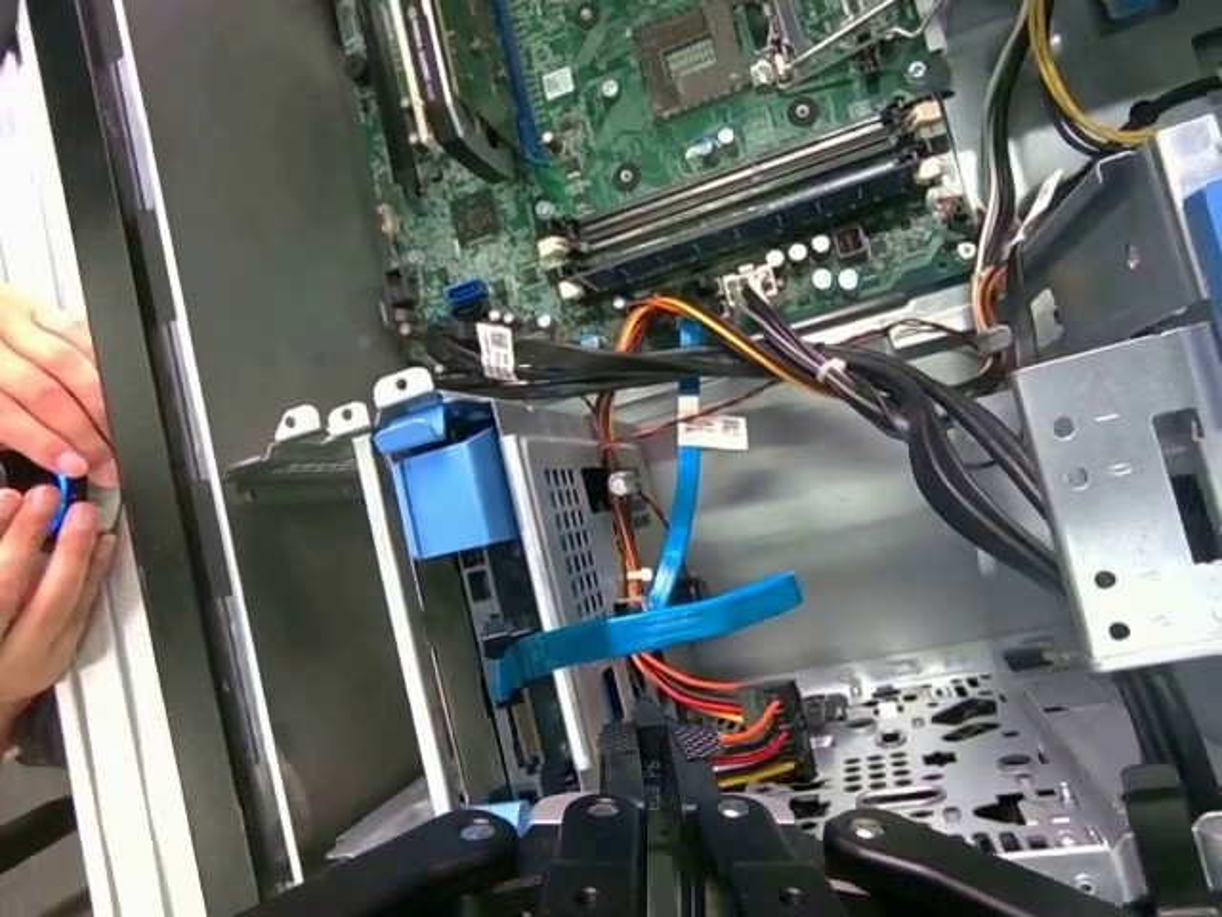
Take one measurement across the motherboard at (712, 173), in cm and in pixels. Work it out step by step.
True span ≈ 25.9 cm
Edges: (373, 173), (955, 173)
Apparent span = 955 − 373 = 582 px
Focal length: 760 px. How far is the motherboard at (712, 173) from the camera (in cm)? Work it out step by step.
Depth = focal length × true span / apparent span = 760 × 25.9 / 582 = 33.8 cm
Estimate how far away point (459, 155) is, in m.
0.289
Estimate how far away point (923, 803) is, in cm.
20.1
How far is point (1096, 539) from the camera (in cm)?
14.6
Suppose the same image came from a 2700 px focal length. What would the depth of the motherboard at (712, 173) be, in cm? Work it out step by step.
Depth = focal length × true span / apparent span = 2700 × 25.9 / 582 = 120.2 cm
